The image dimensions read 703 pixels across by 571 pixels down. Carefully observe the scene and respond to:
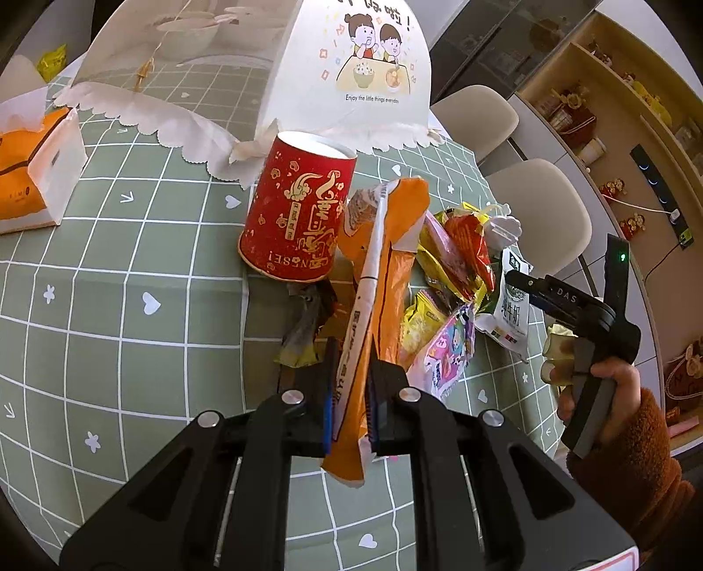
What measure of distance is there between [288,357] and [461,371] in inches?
5.81

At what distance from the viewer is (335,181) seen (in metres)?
0.15

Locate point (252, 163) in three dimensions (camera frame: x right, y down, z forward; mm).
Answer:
(-88, -108, 220)

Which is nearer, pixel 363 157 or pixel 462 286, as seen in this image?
pixel 462 286

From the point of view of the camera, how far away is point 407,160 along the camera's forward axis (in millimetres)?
355

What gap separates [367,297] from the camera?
9.6 centimetres

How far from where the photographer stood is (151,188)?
6.97 inches

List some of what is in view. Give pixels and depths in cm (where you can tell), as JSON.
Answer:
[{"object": "orange tissue box", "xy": [22, 185]}, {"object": "red paper cup", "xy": [299, 211], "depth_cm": 15.0}, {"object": "long orange wrapper", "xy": [398, 246]}, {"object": "white cartoon-printed food cover", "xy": [352, 66], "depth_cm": 24.1}, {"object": "green checked tablecloth", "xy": [132, 272], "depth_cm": 14.7}]

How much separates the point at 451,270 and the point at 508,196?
0.79m

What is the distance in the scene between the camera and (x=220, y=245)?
18.7cm

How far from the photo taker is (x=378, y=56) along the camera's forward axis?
10.19 inches

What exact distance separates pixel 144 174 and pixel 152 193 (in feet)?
0.09

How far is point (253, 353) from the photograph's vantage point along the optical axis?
0.546 feet

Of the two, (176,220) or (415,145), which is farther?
(415,145)

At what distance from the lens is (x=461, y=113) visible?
1006 millimetres

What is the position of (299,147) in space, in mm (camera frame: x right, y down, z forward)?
(-28, -75, 137)

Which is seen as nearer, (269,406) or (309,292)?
(269,406)

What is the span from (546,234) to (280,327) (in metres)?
0.90
